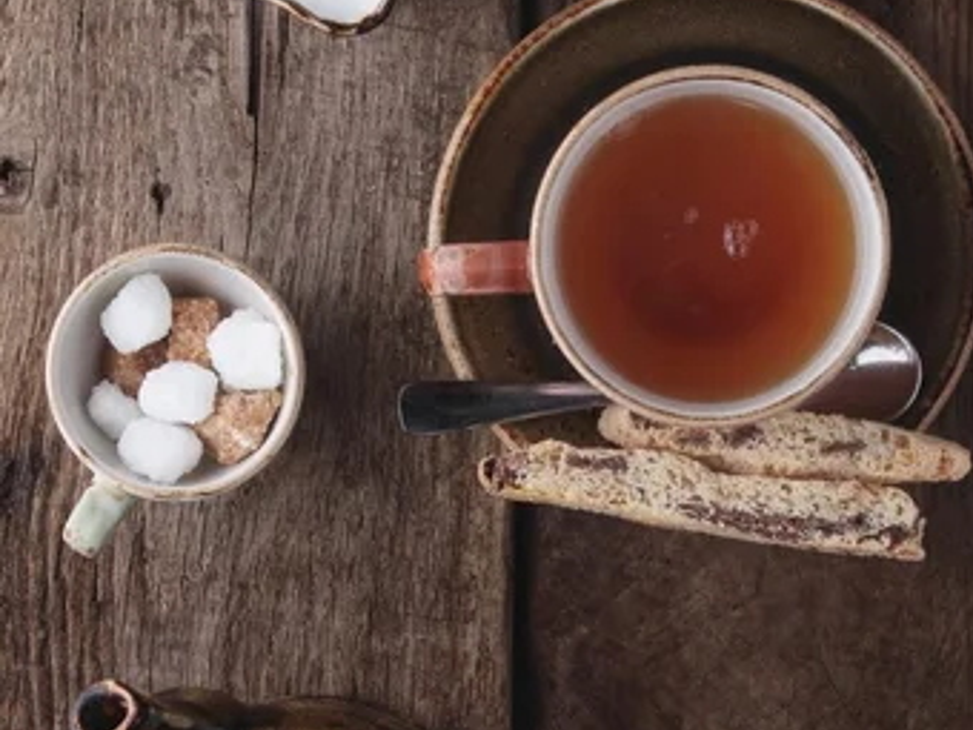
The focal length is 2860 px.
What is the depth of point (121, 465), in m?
0.795
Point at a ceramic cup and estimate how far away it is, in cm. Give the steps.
Pixel: (548, 227)
Edges: (422, 273), (885, 221)
Size in pixels = sqrt((885 - 422)**2 + (273 - 221)**2) = 466 px
Physical size ~ 12.2 cm
Depth = focal length * physical size / size in pixels = 2860 * 12.2 / 466 = 74.9 cm
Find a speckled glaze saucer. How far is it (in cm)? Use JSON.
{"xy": [696, 38], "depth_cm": 77.6}
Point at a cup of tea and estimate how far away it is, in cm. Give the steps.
Pixel: (696, 244)
Edges: (422, 273), (885, 227)
Size in pixels = sqrt((885 - 422)**2 + (273 - 227)**2) = 465 px
Physical size ~ 12.4 cm
Depth = focal length * physical size / size in pixels = 2860 * 12.4 / 465 = 76.3 cm
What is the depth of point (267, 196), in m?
0.825
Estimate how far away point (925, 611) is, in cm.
83.5
